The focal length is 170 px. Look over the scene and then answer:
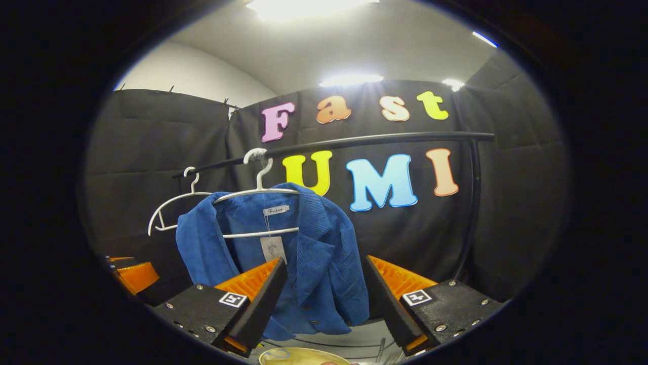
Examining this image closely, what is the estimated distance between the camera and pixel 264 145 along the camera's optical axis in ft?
3.583

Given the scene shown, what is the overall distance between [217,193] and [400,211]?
813 millimetres

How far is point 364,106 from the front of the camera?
91.6cm

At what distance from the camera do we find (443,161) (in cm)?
76.0

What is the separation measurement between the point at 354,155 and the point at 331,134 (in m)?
0.225

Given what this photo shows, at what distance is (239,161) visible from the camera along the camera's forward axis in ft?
1.115

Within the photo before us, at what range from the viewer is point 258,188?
30.7cm

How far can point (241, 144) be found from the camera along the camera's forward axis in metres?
1.102

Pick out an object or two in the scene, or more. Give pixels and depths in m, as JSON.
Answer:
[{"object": "jacket", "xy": [304, 254], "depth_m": 0.308}]

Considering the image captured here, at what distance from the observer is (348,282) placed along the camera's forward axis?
364mm

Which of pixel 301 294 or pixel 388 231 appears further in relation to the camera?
pixel 388 231

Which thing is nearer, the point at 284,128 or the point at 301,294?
the point at 301,294

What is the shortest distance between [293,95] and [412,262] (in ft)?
5.104

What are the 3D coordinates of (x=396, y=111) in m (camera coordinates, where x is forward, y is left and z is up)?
(0.864, -0.448, 0.541)

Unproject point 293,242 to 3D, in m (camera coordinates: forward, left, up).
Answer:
(0.334, 0.071, -0.139)

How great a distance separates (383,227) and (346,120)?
29.64 inches

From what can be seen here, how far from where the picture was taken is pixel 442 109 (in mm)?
788

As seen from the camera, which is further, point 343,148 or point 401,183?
point 343,148
